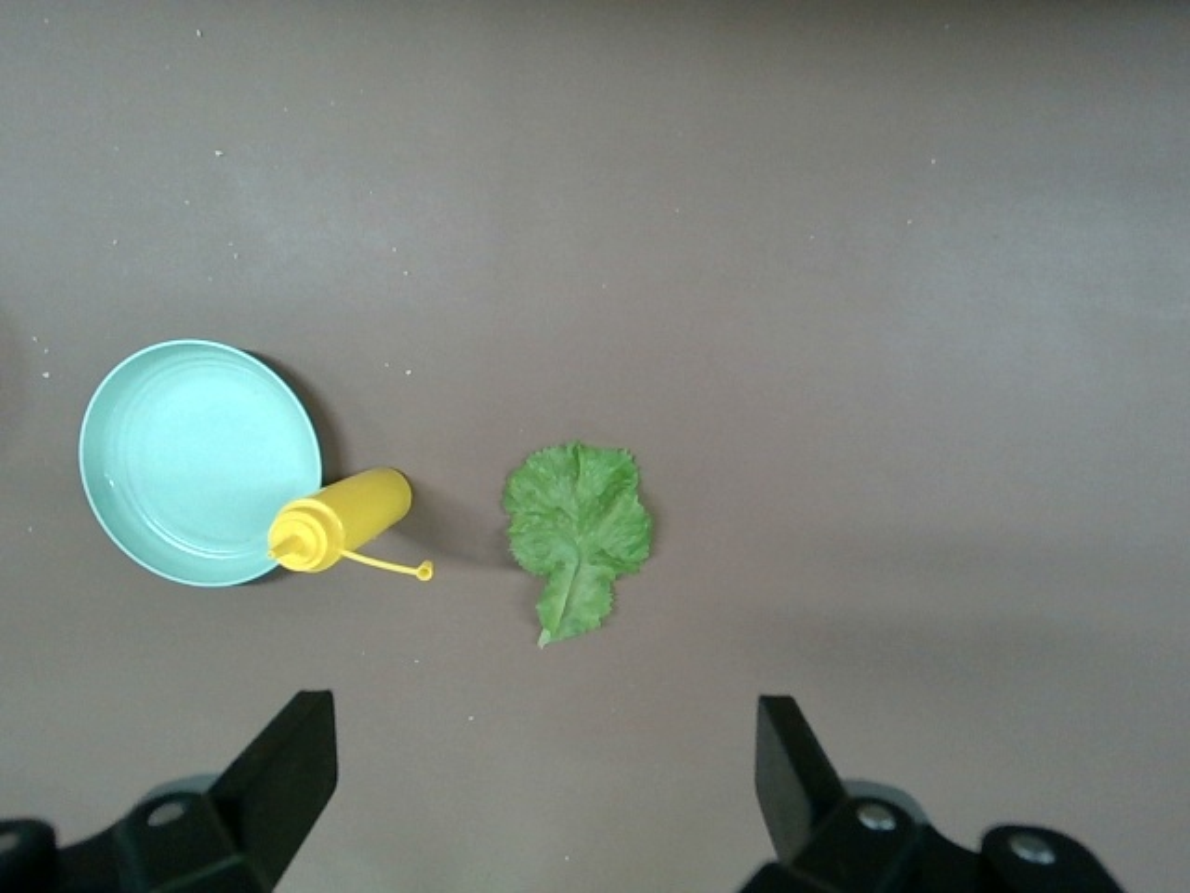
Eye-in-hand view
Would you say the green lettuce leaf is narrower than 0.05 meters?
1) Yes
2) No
2

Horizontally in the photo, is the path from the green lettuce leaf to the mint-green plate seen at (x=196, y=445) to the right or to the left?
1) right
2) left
2

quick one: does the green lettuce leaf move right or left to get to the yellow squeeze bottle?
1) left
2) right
1

